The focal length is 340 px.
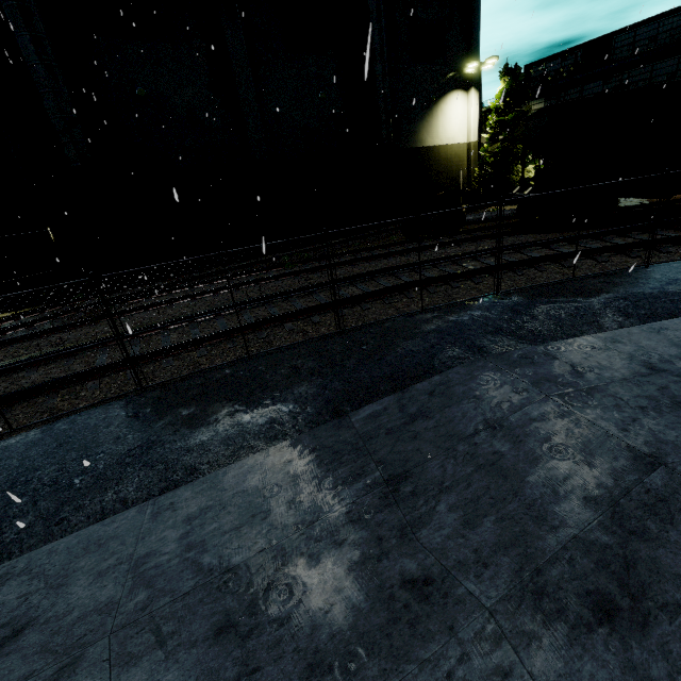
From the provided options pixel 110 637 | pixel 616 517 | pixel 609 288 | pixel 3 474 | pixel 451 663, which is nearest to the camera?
pixel 451 663

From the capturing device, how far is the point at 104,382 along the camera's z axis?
6488mm

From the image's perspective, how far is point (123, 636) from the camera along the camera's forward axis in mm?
2395

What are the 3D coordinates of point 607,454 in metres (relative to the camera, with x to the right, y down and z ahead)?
(2.51, 1.08, 3.21)

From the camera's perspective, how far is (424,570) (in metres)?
2.50

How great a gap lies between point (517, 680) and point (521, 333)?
5821 millimetres

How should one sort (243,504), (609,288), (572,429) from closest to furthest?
(243,504)
(572,429)
(609,288)

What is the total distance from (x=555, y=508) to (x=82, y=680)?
3580 millimetres

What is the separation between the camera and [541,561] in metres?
2.44

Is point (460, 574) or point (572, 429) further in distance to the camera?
point (572, 429)

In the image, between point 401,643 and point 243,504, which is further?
point 243,504

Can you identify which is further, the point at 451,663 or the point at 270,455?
the point at 270,455

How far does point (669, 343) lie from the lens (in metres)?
4.82

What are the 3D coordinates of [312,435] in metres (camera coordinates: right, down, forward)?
(-0.34, 1.15, 4.11)

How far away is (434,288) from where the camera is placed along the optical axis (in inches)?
346

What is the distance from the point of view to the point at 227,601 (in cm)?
251

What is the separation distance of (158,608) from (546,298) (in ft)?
27.1

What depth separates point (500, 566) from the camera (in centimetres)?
245

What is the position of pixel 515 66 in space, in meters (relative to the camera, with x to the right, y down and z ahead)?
(12.58, -19.69, 24.47)

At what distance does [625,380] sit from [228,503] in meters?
4.81

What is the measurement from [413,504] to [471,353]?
139 inches

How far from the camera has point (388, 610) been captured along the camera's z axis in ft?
7.55

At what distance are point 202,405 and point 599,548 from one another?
5.07 metres
